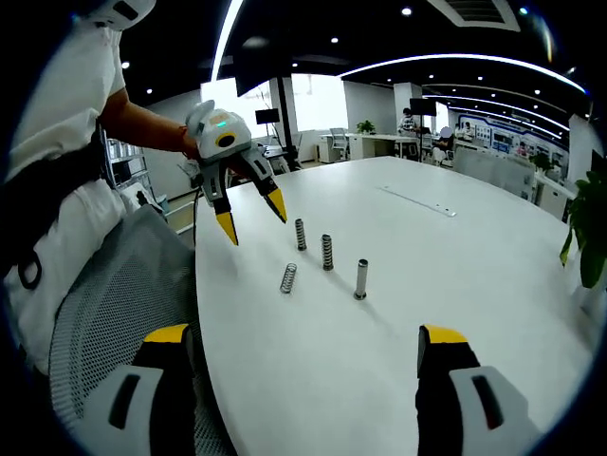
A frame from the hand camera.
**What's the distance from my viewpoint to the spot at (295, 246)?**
approximately 0.38 metres

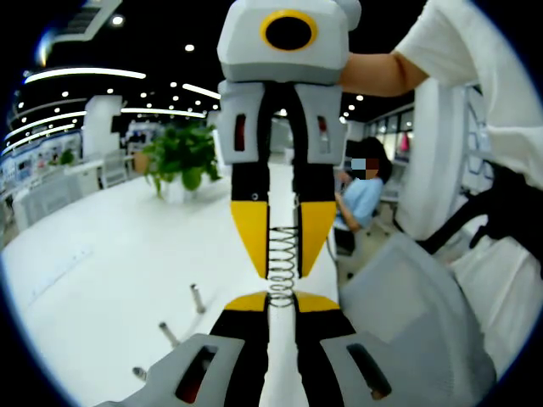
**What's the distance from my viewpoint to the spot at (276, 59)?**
approximately 0.08 metres

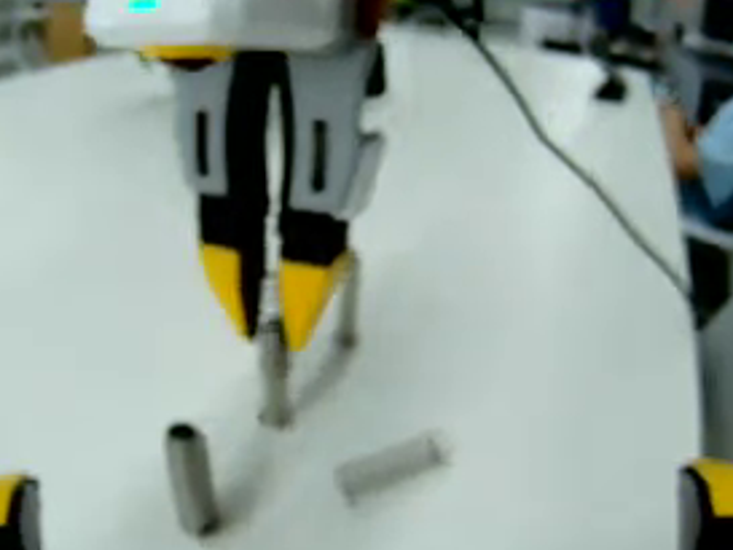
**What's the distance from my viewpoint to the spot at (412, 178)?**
approximately 0.58 metres

